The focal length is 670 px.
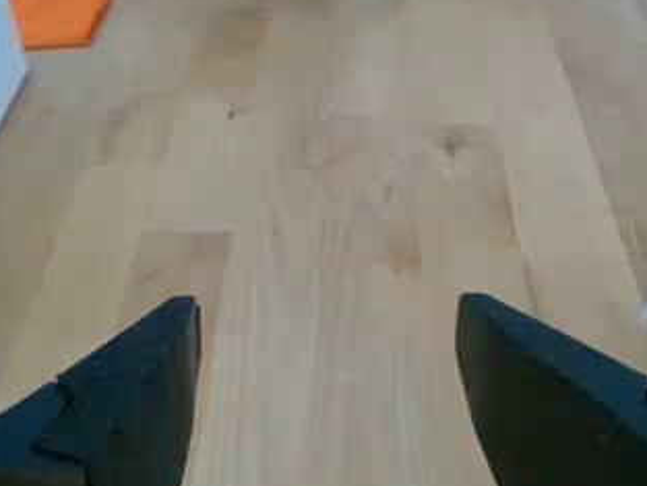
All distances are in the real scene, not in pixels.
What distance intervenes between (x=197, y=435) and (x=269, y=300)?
70 mm

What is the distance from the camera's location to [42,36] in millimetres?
462

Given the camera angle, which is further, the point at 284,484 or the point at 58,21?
the point at 58,21

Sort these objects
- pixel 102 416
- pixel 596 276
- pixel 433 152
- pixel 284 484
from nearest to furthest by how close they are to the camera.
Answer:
pixel 102 416 < pixel 284 484 < pixel 596 276 < pixel 433 152

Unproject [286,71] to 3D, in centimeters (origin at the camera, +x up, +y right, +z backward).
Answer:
(11.0, -2.5, -42.4)

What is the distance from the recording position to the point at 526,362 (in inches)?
3.40

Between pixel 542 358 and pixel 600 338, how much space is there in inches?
8.99

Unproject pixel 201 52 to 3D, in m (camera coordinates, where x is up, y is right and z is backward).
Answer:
(0.130, -0.084, -0.444)

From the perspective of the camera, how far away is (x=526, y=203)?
34.3cm

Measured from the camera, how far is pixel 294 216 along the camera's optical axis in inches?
13.57

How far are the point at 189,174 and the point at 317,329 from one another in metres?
0.124

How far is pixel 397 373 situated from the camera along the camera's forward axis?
0.287m

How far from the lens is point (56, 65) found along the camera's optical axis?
0.444 m

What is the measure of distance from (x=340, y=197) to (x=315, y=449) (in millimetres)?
135

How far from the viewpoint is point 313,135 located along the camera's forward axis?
384mm

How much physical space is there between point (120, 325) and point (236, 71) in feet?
0.644

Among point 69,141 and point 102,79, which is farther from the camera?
point 102,79

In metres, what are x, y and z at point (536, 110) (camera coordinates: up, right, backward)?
(0.076, 0.120, -0.388)

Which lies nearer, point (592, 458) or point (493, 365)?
point (592, 458)

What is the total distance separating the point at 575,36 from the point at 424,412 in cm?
28.2

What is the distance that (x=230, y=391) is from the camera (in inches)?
11.15

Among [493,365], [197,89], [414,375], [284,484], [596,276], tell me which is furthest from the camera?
[197,89]

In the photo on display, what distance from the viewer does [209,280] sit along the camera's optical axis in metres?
0.321
